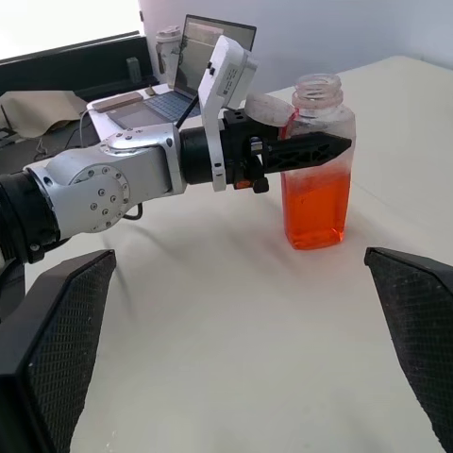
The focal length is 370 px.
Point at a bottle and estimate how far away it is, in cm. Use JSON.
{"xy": [314, 192], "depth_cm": 32.9}
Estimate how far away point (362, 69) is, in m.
0.730
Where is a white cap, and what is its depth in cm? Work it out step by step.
Pixel: (172, 33)
Opposite edges: (155, 37), (181, 31)
Size in pixels = √((181 - 155)² + (37 - 31)²) = 27 px
Actual size ≈ 8.3 cm
Depth = focal length × actual size / size in pixels = 370 × 8.3 / 27 = 113.7 cm
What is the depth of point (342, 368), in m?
0.267
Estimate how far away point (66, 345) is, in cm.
7.0
